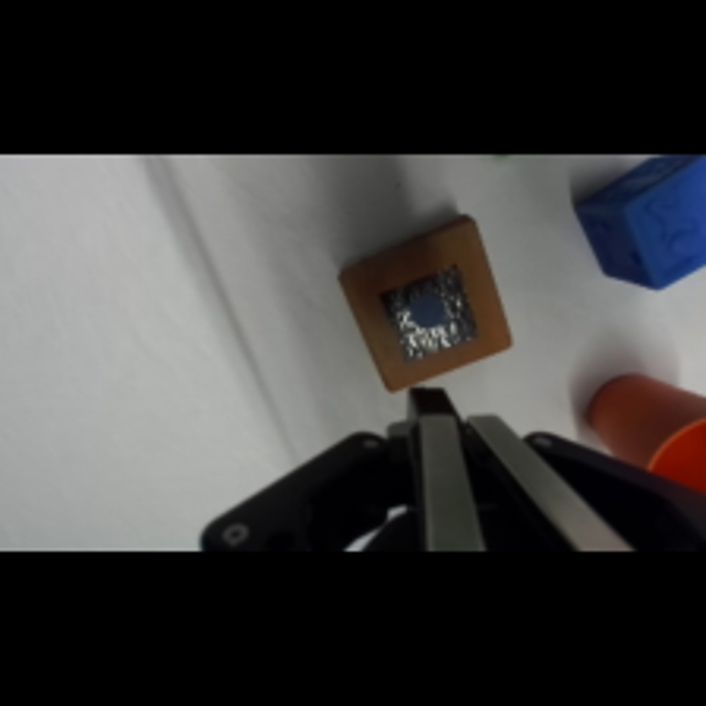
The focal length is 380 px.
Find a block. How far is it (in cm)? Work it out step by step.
Pixel: (423, 307)
Edges: (362, 335), (493, 279)
Apparent size = sqrt((493 - 362)^2 + (335 - 279)^2) = 142 px
True size ≈ 8.9 cm
Distance from the camera = focal length * true size / apparent size = 380 * 8.9 / 142 = 23.8 cm
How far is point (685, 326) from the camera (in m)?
0.281
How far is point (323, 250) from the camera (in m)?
0.269
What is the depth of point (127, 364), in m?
0.300
